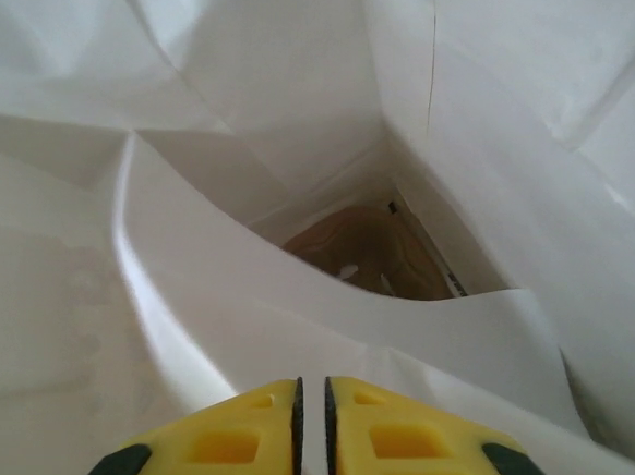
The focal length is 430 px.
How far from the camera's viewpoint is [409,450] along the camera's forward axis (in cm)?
7.2

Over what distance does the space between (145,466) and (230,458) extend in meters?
0.02

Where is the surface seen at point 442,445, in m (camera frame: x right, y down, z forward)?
(0.019, 0.032, 0.067)

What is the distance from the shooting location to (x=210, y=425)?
0.229 ft

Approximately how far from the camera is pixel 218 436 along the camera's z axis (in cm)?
7.0

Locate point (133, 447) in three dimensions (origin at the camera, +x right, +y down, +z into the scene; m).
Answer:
(-0.028, 0.032, 0.063)

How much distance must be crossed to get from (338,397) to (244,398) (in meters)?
0.02

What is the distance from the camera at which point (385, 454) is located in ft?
0.23

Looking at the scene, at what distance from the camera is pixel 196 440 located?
68mm

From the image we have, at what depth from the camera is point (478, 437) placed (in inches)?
2.57

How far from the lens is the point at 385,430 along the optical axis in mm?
70

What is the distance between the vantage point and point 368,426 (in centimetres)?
6.9

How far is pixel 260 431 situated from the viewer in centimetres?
6.8

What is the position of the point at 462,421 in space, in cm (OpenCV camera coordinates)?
(2.4, 3.0, 7.1)
